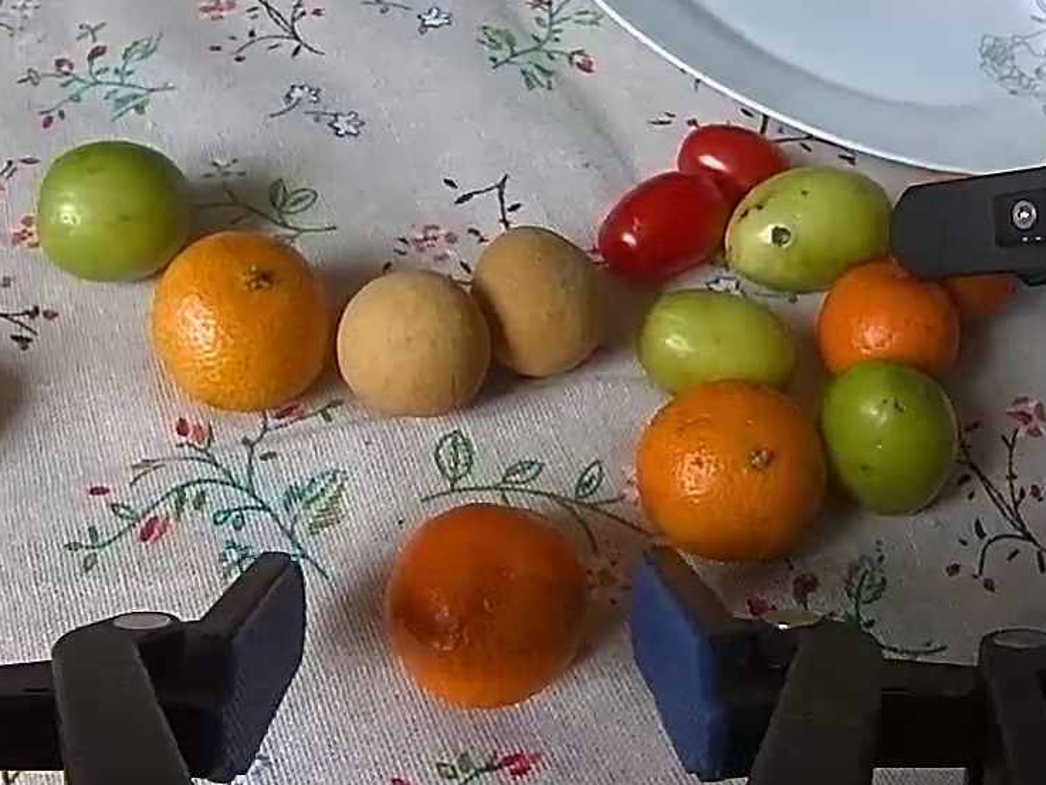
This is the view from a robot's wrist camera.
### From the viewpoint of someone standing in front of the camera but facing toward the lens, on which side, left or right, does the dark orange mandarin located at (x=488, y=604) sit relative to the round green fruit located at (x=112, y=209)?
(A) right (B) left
B

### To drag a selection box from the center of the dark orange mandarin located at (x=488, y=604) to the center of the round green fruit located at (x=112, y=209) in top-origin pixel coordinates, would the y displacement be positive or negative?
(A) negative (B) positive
A

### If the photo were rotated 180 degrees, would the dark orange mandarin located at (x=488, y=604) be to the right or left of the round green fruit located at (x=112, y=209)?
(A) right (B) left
B

